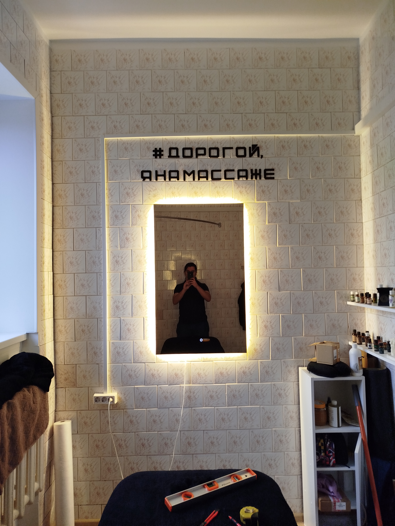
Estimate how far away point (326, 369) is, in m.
2.271
